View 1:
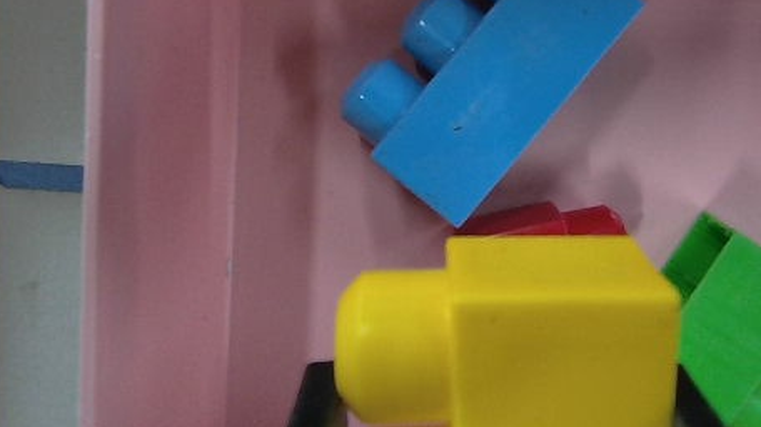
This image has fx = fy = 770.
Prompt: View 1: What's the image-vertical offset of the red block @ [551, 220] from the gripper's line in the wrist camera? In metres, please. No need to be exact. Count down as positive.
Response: -0.01

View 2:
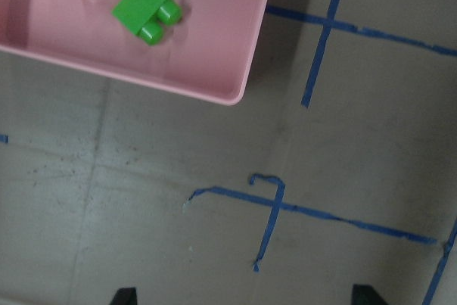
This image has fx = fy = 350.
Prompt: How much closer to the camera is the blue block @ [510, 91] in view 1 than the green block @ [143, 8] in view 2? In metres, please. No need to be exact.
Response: 0.15

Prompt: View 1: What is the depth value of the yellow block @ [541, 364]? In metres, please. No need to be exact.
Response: 0.12

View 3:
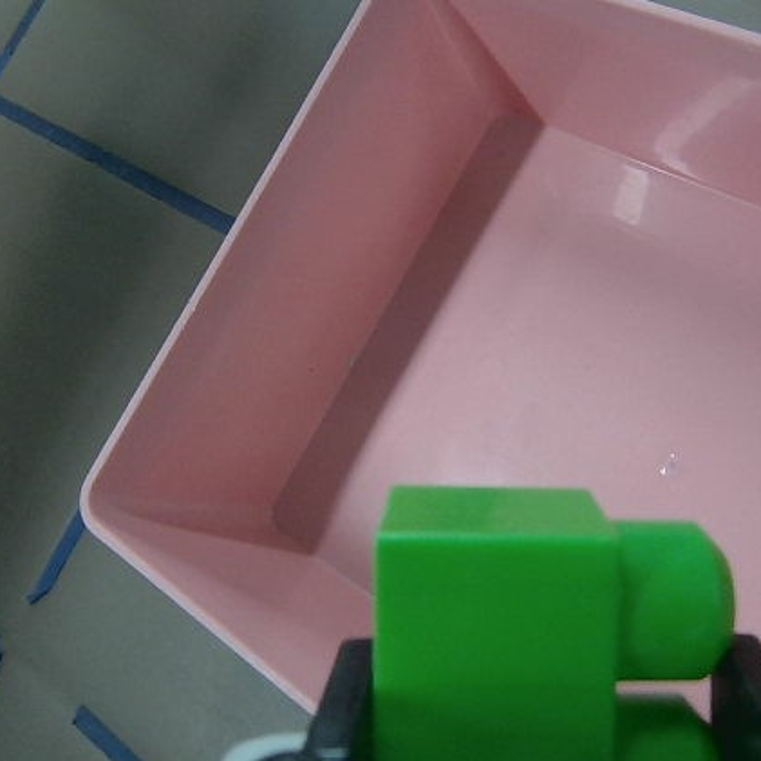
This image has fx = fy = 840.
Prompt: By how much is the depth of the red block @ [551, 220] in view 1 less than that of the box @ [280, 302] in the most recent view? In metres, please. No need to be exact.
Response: 0.08

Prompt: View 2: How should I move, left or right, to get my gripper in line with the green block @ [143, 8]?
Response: left

